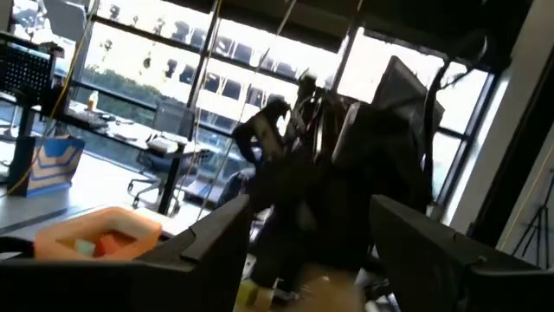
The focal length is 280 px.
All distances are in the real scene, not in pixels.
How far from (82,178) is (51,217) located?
2.835ft

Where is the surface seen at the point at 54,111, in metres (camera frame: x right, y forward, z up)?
(-1.482, 1.820, 0.312)

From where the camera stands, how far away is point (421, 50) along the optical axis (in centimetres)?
281.9

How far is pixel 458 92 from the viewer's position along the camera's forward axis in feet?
9.560

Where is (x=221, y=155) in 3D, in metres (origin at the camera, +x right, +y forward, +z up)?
(-0.708, 3.399, 0.040)

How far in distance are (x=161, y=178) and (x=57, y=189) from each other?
2.856 ft

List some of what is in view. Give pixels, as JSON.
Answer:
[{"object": "pale tan block", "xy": [318, 282]}]

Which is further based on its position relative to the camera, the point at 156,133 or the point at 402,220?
the point at 156,133

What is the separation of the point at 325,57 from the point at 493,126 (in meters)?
1.789

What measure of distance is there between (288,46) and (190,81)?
3.952ft

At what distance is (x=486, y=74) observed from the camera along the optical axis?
9.317 feet

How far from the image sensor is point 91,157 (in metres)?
3.456

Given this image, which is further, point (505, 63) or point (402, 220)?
point (505, 63)

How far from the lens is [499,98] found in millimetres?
2643

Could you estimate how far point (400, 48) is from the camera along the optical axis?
2.856 metres

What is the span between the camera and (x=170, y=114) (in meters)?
3.129

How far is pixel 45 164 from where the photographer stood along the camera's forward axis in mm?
2292

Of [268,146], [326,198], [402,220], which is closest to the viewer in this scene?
[402,220]
